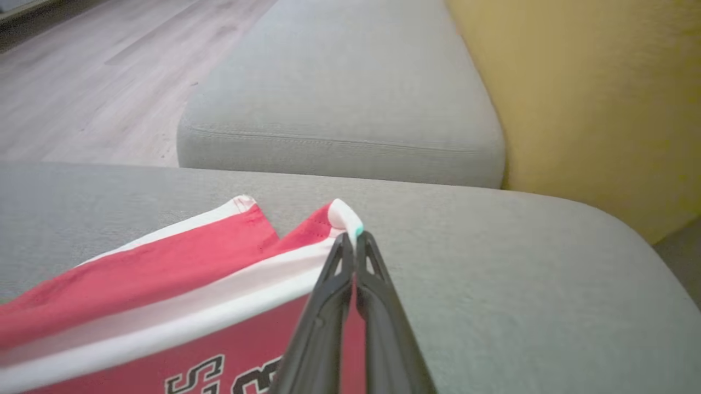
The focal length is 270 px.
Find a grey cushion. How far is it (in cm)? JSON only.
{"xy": [344, 94], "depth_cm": 43.0}
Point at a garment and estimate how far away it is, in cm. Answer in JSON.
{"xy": [166, 318], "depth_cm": 18.1}
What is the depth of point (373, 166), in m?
0.420
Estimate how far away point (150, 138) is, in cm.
91.3
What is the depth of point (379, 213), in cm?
26.7
